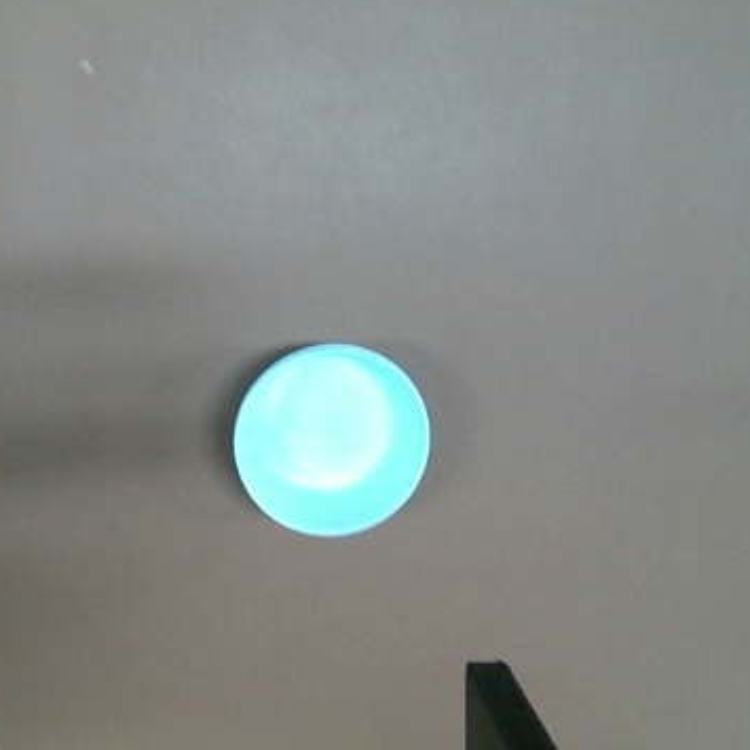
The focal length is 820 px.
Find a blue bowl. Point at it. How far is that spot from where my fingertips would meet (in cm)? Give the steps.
Where the fingertips would meet: pixel (226, 679), depth ~ 16.4 cm
Blue bowl: pixel (332, 421), depth ~ 52.7 cm
Ahead = object depth - fingertip depth = 52.7 - 16.4 = 36.3 cm
Right of the fingertips ~ 4.5 cm
Down from the fingertips ~ -3.4 cm
Distance = sqrt(ahead**2 + right**2 + down**2) = sqrt(36.3**2 + 4.5**2 + (-3.4)**2) = 36.7 cm
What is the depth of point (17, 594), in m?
0.54
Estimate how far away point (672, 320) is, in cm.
53.7
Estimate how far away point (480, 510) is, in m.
0.56
